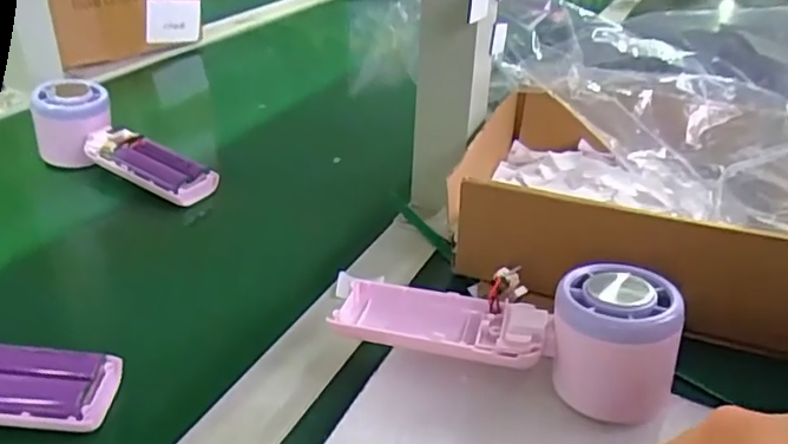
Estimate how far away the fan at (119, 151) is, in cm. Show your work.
Endpoints: (31, 115), (220, 176)
Real size ≈ 15.6 cm
Size in pixels = √((220 − 31)² + (176 − 115)²) = 199 px
Focal length ≈ 670 px
Distance = focal length × real size / size in pixels = 670 × 15.6 / 199 = 52.5 cm
